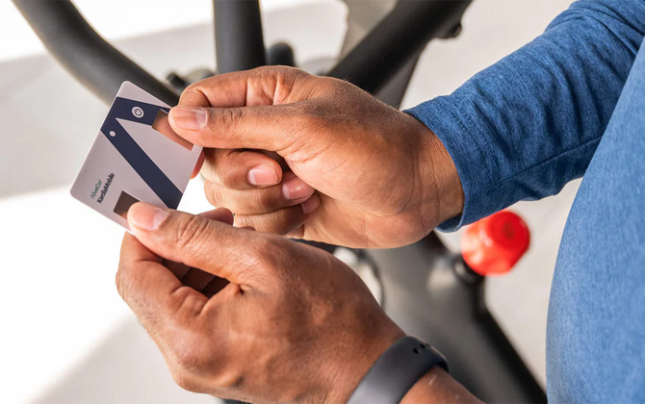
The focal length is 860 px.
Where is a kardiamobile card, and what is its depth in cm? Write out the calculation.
Position in the image: (135, 159)
Edges: (108, 216), (160, 101)
Size in the image = √((160 - 108)² + (216 - 101)²) = 126 px
Actual size ≈ 8.4 cm
Depth = focal length × actual size / size in the image = 860 × 8.4 / 126 = 57.3 cm
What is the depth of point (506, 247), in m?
0.790
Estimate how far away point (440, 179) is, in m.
0.617
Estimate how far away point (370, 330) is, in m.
0.501
